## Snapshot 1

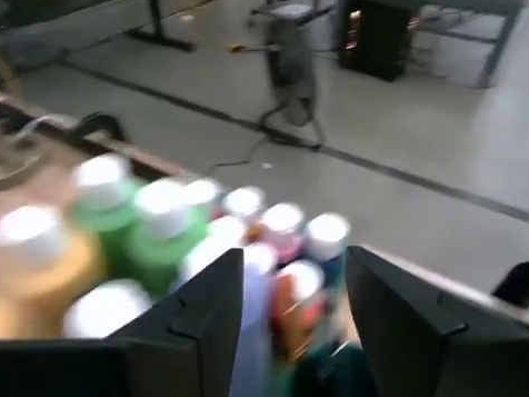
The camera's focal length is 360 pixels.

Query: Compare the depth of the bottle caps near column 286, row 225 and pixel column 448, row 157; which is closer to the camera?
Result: The bottle caps near column 286, row 225, it seems.
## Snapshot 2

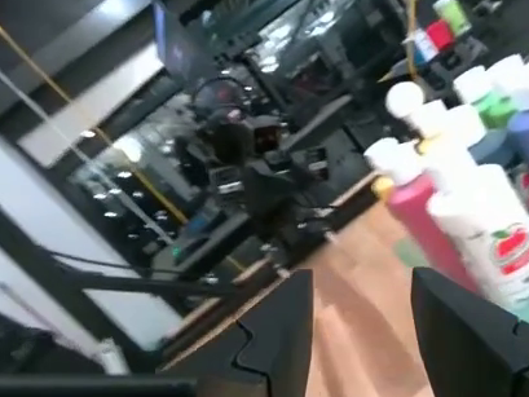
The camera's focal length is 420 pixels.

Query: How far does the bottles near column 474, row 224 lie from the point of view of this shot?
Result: Depth: 0.23 meters.
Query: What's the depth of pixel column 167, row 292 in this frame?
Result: Around 0.77 meters.
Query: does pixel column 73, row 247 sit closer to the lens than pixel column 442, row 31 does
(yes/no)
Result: No
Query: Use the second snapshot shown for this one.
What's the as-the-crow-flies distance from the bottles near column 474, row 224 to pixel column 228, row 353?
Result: Somewhere around 0.21 meters.
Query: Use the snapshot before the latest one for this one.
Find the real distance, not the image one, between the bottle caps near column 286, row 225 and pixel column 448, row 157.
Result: roughly 1.89 meters
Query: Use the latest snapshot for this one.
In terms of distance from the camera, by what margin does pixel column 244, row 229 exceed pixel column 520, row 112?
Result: My estimate is 0.89 meters.
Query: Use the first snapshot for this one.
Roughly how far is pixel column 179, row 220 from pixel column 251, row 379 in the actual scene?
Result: Around 0.10 meters.
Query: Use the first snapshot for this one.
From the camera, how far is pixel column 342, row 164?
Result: Roughly 1.83 meters from the viewpoint.
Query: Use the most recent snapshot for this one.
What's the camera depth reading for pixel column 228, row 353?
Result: Its depth is about 0.06 meters.
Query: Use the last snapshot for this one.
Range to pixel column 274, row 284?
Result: It's about 0.77 meters away.
